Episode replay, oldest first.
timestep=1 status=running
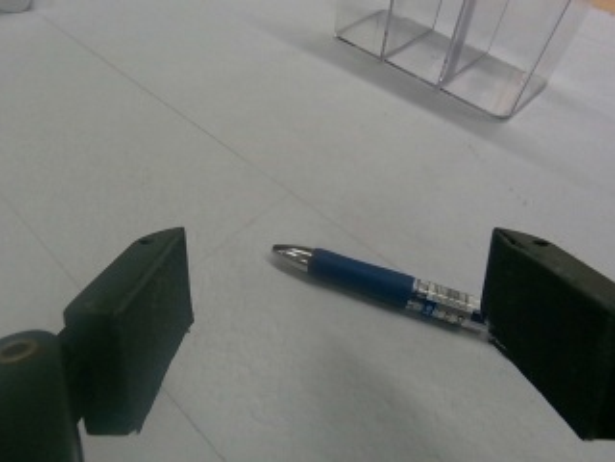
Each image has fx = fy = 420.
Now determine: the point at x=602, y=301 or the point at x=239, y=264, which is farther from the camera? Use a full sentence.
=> Of the point at x=602, y=301 and the point at x=239, y=264, the one sitting further away is the point at x=239, y=264.
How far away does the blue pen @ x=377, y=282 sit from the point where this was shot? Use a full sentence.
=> From the viewpoint of this photo, the blue pen @ x=377, y=282 is 6.1 inches away.
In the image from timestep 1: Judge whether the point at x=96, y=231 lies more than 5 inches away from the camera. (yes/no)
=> Yes.
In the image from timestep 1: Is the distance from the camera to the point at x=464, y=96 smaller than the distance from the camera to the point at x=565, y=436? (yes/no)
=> No.
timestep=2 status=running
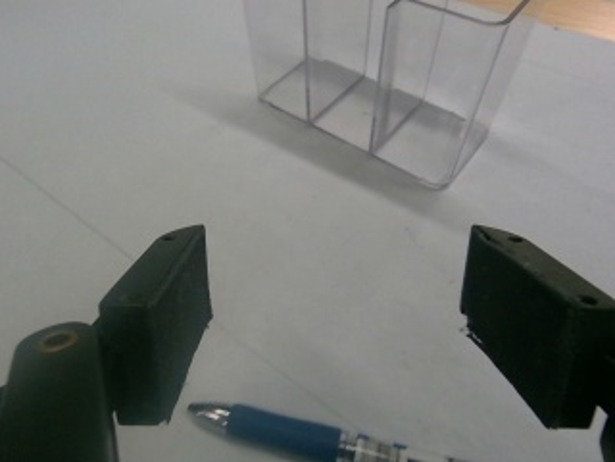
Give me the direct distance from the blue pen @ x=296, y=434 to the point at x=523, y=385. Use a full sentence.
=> The distance of the blue pen @ x=296, y=434 from the point at x=523, y=385 is about 3.3 inches.
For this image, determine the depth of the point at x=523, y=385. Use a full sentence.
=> The point at x=523, y=385 has a depth from the camera of 3.2 inches.
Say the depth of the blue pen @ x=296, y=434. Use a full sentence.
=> In this image, the depth of the blue pen @ x=296, y=434 is roughly 5.5 inches.
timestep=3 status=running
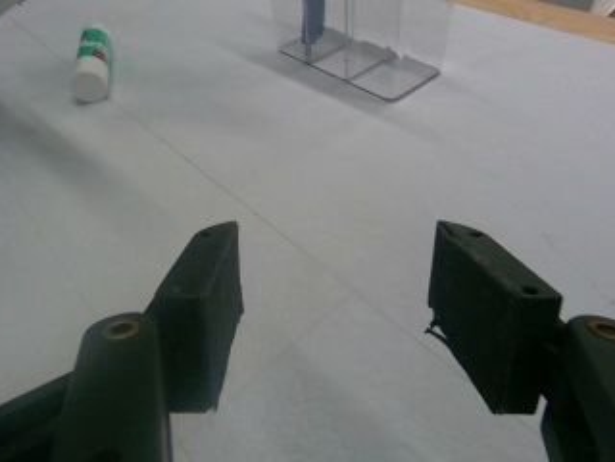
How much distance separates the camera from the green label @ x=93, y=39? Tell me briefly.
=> The green label @ x=93, y=39 is at a depth of 13.3 inches.
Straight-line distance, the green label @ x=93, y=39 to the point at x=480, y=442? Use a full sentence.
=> Taking depth into account, the green label @ x=93, y=39 and the point at x=480, y=442 are 15.1 inches apart.
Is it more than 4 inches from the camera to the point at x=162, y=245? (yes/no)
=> Yes.
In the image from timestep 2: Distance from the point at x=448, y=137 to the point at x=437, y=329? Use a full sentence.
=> Measured point to point, the point at x=437, y=329 and the point at x=448, y=137 are 3.5 inches apart.
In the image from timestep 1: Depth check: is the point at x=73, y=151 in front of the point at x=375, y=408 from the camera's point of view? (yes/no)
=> No.
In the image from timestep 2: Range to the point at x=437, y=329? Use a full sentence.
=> Looking through the camera, the point at x=437, y=329 is about 6.7 inches away.
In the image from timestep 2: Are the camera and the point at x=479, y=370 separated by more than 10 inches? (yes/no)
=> No.
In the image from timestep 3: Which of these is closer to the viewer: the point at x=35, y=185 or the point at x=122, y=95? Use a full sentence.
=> Depth-wise, of the point at x=35, y=185 and the point at x=122, y=95, the nearer is the point at x=35, y=185.
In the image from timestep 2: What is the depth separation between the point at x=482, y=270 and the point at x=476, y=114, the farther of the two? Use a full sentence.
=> The depth gap between the point at x=482, y=270 and the farther point at x=476, y=114 is 3.4 inches.
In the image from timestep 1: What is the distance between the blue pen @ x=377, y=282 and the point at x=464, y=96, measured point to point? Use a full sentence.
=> The distance from the blue pen @ x=377, y=282 to the point at x=464, y=96 is 5.6 inches.
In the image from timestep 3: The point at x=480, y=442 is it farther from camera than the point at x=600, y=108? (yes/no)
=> No.
